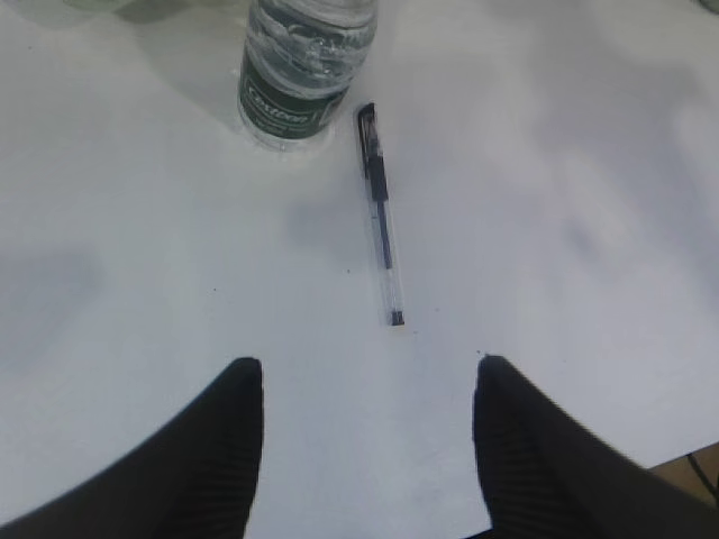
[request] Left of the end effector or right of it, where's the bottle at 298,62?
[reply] left
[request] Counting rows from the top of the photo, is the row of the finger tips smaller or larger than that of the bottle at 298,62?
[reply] larger
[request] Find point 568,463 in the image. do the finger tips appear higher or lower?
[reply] higher
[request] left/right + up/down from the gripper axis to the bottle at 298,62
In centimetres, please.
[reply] 3.2 centimetres to the left, 6.2 centimetres up
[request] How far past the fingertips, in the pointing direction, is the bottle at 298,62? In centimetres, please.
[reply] approx. 17.6 centimetres
